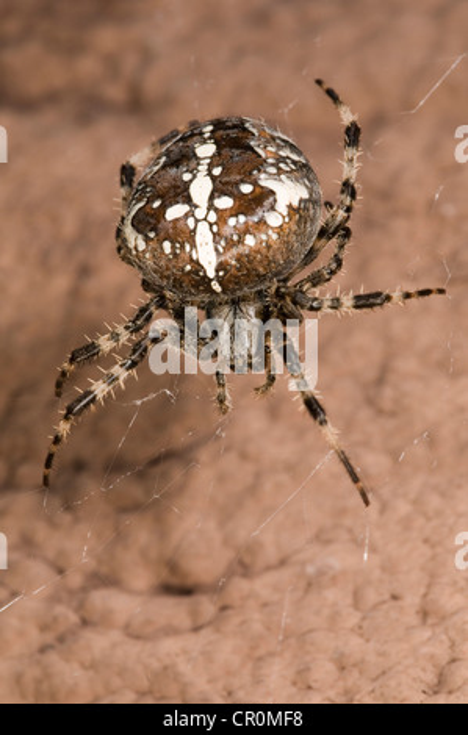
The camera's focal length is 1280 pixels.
Any idea how wide the spider @ column 229, row 249 is? I need it in centimetres.
around 2.3 centimeters

Could you estimate how far the spider @ column 229, row 249 is from the camera? I need it in centimetres.
around 7.3 centimeters

